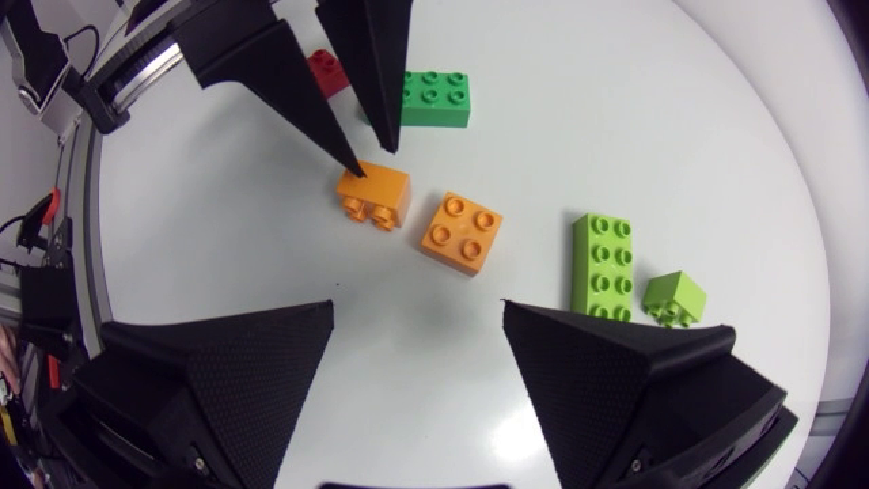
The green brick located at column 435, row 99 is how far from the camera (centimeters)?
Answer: That's 17.0 cm.
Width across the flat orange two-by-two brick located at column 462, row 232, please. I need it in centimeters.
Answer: roughly 3.2 cm
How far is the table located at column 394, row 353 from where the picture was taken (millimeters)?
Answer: It's roughly 150 mm from the lens.
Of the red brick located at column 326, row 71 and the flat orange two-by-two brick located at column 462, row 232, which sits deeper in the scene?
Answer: The red brick, it's more distant.
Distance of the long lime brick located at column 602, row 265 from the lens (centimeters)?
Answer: I'd say 14.4 cm.
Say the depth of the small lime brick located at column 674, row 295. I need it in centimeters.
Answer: 12.8 cm, roughly.
